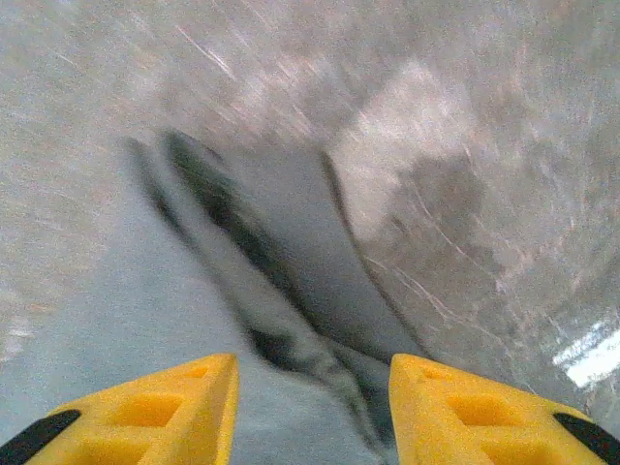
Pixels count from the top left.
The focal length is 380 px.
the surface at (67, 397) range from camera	19 centimeters.
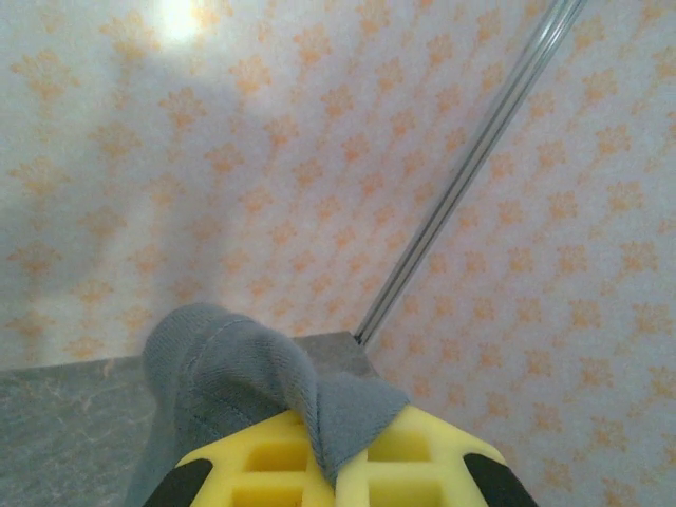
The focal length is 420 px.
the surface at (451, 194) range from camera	86 centimeters.
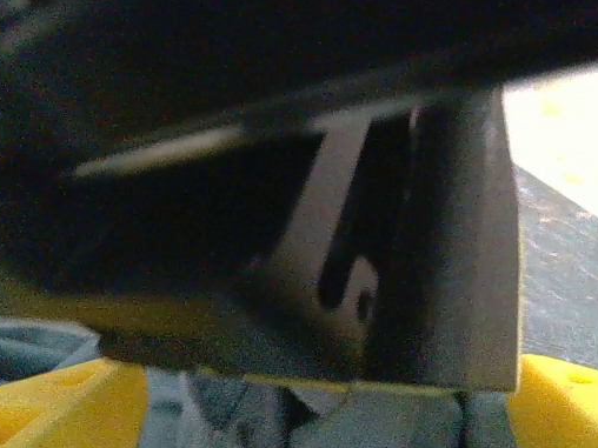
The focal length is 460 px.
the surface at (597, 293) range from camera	45 centimeters.
